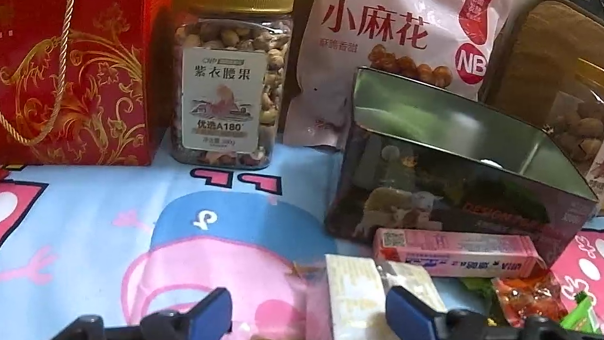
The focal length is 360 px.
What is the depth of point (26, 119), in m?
0.229
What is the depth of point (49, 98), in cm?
22.4
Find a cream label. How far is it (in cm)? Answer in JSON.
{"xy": [364, 316], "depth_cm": 15.1}
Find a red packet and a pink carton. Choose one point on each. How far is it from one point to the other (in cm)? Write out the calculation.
Red packet: pixel (527, 296), depth ~ 20.6 cm
Pink carton: pixel (455, 258), depth ~ 22.5 cm
Offset across the image ~ 5.6 cm
Depth offset = 22.5 - 20.6 = 1.9 cm
Distance = sqrt(offset across the image**2 + depth offset**2) = sqrt(5.6**2 + 1.9**2) = 5.9 cm
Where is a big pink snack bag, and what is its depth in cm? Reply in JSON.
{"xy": [402, 23], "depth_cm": 28.6}
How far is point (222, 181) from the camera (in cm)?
29.0
